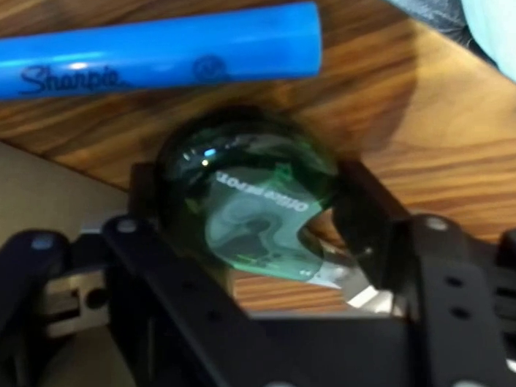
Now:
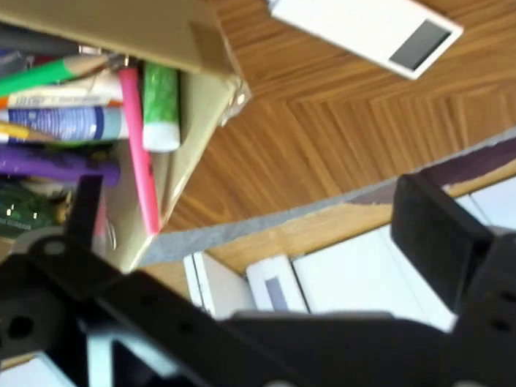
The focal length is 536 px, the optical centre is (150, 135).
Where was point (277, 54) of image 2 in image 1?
hidden
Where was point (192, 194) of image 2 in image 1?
out of view
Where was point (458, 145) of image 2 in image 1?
out of view
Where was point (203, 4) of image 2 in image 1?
hidden
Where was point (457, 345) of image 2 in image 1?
on the gripper
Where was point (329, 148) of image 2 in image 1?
out of view
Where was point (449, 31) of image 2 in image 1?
out of view
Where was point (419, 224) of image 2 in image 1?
on the gripper
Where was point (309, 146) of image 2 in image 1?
out of view
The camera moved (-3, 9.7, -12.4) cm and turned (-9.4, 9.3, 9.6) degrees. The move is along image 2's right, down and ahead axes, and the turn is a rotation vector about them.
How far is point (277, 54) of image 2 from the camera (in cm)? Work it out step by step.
Same point in image 1: hidden, so can't triangulate
Estimated depth ≈ 36.5 cm
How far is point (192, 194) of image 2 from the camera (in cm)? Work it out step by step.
Same point in image 1: out of view, so can't triangulate
Estimated depth ≈ 45.9 cm
